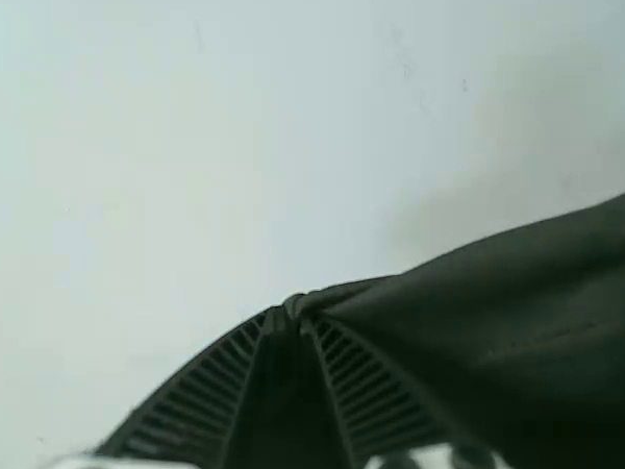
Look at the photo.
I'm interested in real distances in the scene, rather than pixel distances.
distance from the spot at 401,438 to the spot at 430,441: 0.5 centimeters.
the spot at 151,419 distance from viewpoint: 8.9 centimeters.
distant one of the spot at 360,393, the spot at 430,467: The spot at 360,393.
distance the spot at 360,393 to the spot at 439,450: 2.2 centimeters.
the spot at 430,441 depth (from camera): 8.0 centimeters.
viewer distance to the spot at 439,450: 7.6 centimeters.
range to the spot at 401,438: 8.2 centimeters.
the spot at 177,441 depth (from camera): 8.6 centimeters.
